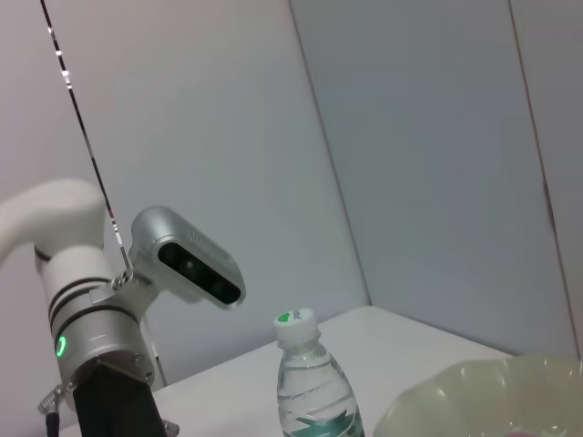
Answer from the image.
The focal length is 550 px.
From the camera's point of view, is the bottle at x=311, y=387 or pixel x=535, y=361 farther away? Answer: Pixel x=535, y=361.
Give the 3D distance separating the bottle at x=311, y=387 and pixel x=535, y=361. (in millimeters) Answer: Around 226 millimetres.
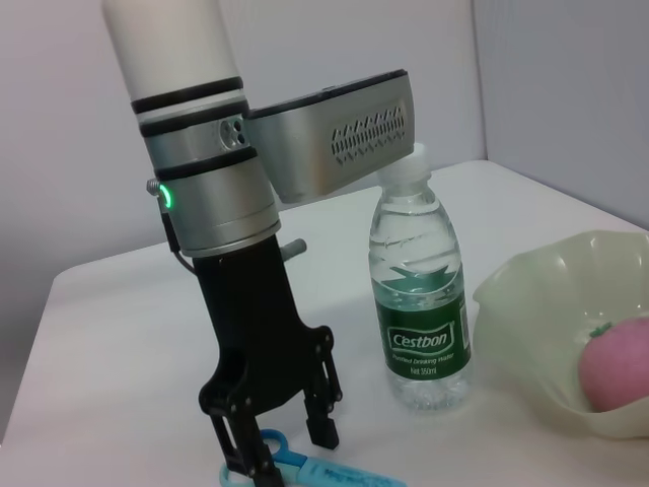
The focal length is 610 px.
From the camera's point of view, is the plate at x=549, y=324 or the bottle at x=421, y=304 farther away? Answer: The plate.
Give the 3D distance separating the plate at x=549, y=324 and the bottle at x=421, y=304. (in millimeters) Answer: Around 131 millimetres.
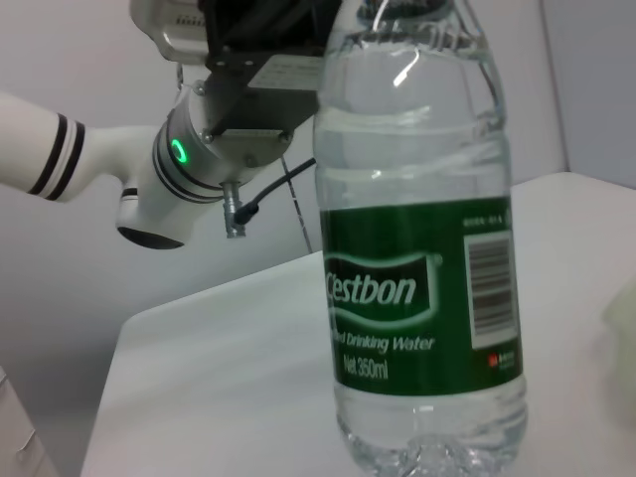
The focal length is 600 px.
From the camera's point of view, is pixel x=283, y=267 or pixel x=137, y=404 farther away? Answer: Pixel x=283, y=267.
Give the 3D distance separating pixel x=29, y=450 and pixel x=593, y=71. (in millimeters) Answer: Around 1332 millimetres.
